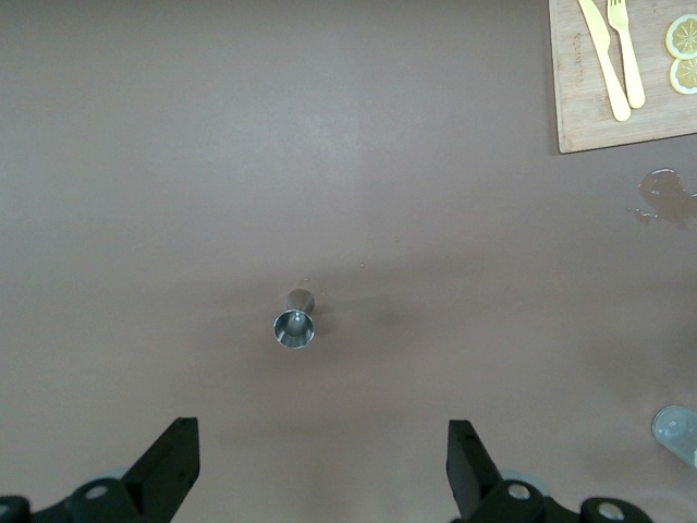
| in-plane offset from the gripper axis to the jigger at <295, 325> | Left 5.9 centimeters; down 4.1 centimeters. |
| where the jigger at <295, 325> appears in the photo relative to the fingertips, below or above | Above. |
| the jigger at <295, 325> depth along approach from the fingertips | 34.9 centimeters. |
